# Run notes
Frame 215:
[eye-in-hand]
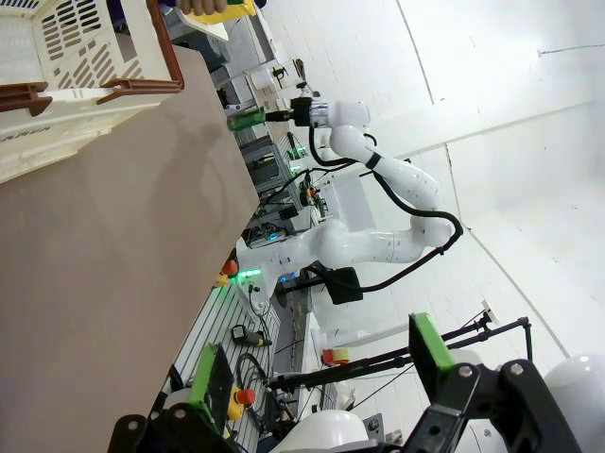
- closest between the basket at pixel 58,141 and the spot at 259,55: the basket at pixel 58,141
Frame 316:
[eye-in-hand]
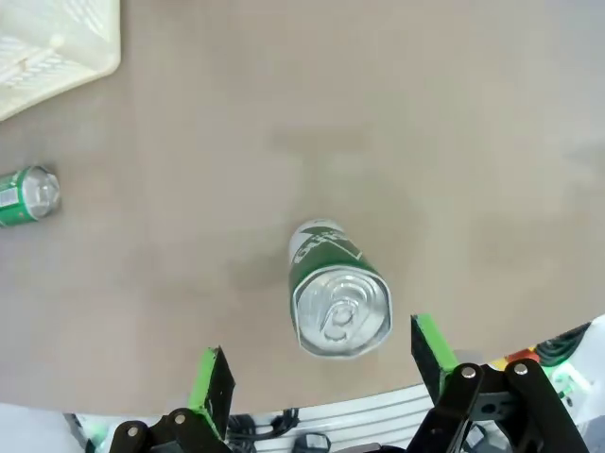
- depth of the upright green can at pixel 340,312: 16 centimetres
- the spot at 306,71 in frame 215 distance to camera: 411 centimetres
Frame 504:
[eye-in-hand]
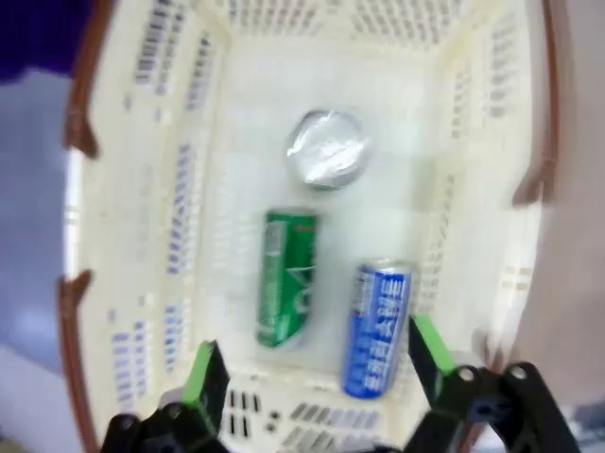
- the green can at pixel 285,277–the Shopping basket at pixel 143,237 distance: 13 centimetres
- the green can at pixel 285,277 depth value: 30 centimetres
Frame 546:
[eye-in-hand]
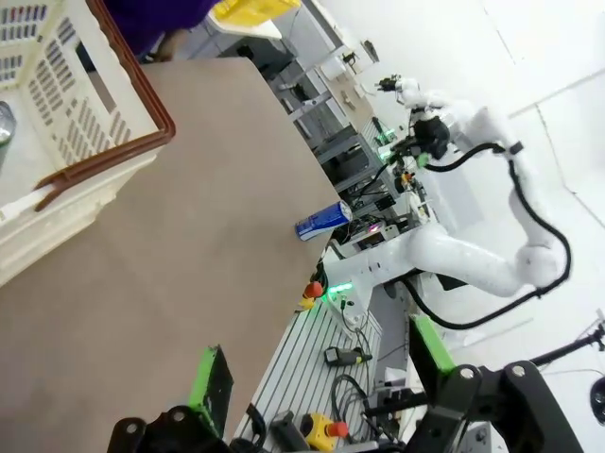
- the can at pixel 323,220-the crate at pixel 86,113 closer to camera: the crate
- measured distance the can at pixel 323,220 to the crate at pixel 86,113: 54 centimetres
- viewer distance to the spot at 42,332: 28 centimetres
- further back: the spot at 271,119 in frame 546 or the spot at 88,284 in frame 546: the spot at 271,119 in frame 546
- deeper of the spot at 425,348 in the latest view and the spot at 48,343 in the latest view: the spot at 48,343 in the latest view
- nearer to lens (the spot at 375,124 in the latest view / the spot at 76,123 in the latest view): the spot at 76,123 in the latest view
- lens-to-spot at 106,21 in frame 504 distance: 14 centimetres
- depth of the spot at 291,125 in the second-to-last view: 33 centimetres
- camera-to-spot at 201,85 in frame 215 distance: 93 centimetres
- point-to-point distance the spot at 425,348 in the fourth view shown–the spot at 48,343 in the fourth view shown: 37 centimetres
